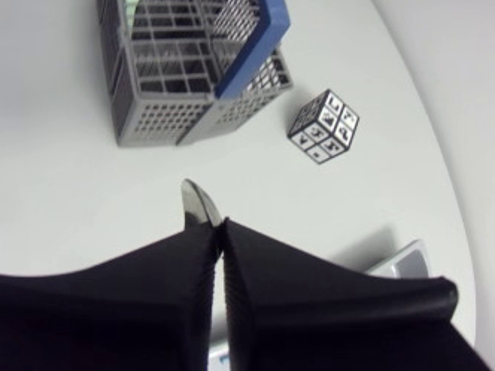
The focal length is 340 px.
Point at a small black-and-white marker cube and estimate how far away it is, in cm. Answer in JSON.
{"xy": [325, 127], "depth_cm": 39.1}
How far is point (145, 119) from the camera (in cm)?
28.1
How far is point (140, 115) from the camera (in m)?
0.27
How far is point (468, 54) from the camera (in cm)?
52.3
